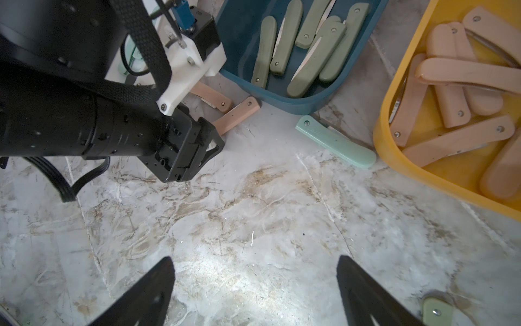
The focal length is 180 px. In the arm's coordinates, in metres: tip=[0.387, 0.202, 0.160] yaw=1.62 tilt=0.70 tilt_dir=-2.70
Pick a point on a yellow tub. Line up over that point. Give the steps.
Yellow tub: at (384, 137)
Spot straight below the gripper: (292, 226)
Gap right in the image ≈ 0.086 m
Gap up in the image ≈ 0.079 m
Image right, in the arm's axes = (cos(yaw), sin(yaw)) = (cos(1.62), sin(1.62)) = (-0.049, 0.999)
Image up, in the arm's axes = (-sin(yaw), cos(yaw)) = (-0.999, -0.049)
Move = gap right × image right + gap up × image up = 0.086 × (-0.049, 0.999) + 0.079 × (-0.999, -0.049) = (-0.083, 0.082) m
Target = tip + move = (0.387, 0.202) + (-0.083, 0.082) = (0.304, 0.284) m
Distance to move = √((-0.083)² + 0.082²) = 0.117 m
Lined up before moving (within 0.02 m)? 0.117 ≥ 0.02, so no
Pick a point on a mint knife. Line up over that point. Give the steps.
Mint knife: at (335, 143)
Spot straight below the gripper: (292, 226)
Gap right in the image ≈ 0.055 m
Gap up in the image ≈ 0.091 m
Image right, in the arm's axes = (cos(yaw), sin(yaw)) = (cos(1.62), sin(1.62)) = (-0.049, 0.999)
Image up, in the arm's axes = (-sin(yaw), cos(yaw)) = (-0.999, -0.049)
Move = gap right × image right + gap up × image up = 0.055 × (-0.049, 0.999) + 0.091 × (-0.999, -0.049) = (-0.094, 0.050) m
Target = tip + move = (0.387, 0.202) + (-0.094, 0.050) = (0.293, 0.252) m
Distance to move = √((-0.094)² + 0.050²) = 0.106 m
Lined up before moving (within 0.02 m)? 0.106 ≥ 0.02, so no
